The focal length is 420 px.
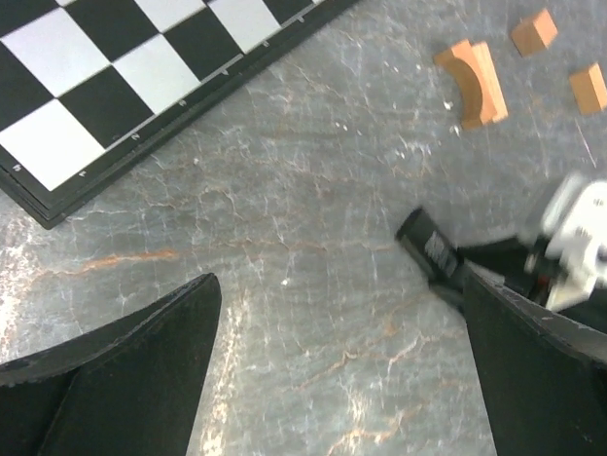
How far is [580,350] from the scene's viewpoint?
0.07 m

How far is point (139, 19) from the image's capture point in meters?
0.26

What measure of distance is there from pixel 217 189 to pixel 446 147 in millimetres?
218

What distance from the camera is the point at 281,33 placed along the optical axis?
0.29 m

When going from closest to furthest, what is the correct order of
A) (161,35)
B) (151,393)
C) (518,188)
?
(151,393) < (161,35) < (518,188)

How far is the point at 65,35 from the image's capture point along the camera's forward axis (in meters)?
0.24

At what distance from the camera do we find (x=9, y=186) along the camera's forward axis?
23.2 centimetres

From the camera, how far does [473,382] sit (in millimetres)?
396

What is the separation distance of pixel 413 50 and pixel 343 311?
0.24 metres

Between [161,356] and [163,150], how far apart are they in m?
0.20

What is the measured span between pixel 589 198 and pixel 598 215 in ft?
0.03

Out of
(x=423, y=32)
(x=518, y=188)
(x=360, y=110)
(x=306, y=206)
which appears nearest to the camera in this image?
(x=306, y=206)

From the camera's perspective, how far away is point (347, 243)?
1.111ft

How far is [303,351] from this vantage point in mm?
322

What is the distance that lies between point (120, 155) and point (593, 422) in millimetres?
253

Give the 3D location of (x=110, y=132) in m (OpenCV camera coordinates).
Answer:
(-0.109, -0.055, 0.251)

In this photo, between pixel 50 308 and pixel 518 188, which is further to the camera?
pixel 518 188

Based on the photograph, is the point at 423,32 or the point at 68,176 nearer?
the point at 68,176

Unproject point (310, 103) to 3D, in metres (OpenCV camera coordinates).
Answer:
(0.006, -0.096, 0.327)

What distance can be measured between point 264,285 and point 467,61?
0.870 feet

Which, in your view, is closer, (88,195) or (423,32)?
(88,195)

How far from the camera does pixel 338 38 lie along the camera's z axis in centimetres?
33.7

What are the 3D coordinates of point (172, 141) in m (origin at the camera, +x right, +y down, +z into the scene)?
(-0.085, -0.056, 0.285)
